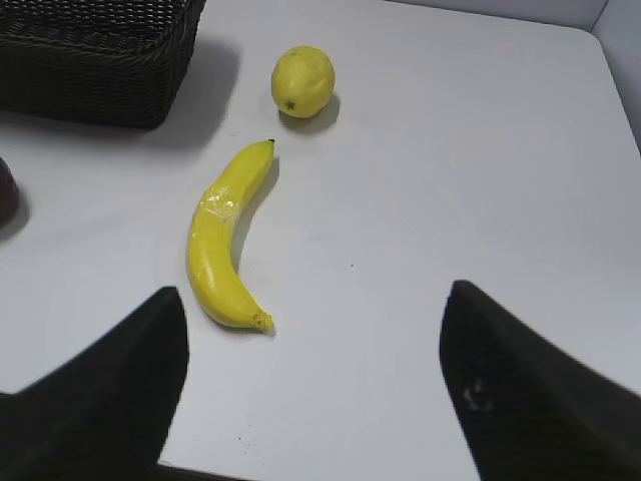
Q: how far r the fingers from the banana
(in cm) Round it.
A: 26 centimeters
Q: What is the lemon's position relative to the fingertips, in the tool frame, in cm? Round it.
A: left: 0 centimeters, then up: 0 centimeters, then forward: 37 centimeters
